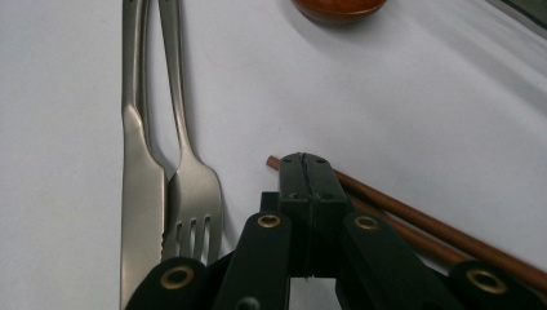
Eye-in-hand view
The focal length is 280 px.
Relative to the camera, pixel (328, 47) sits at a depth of 13.2 cm.
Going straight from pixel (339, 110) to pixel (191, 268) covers 9.0 cm.
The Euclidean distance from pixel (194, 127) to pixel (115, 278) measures 6.8 cm.
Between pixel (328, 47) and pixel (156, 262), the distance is 11.7 cm.
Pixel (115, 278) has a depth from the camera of 10.8 cm.
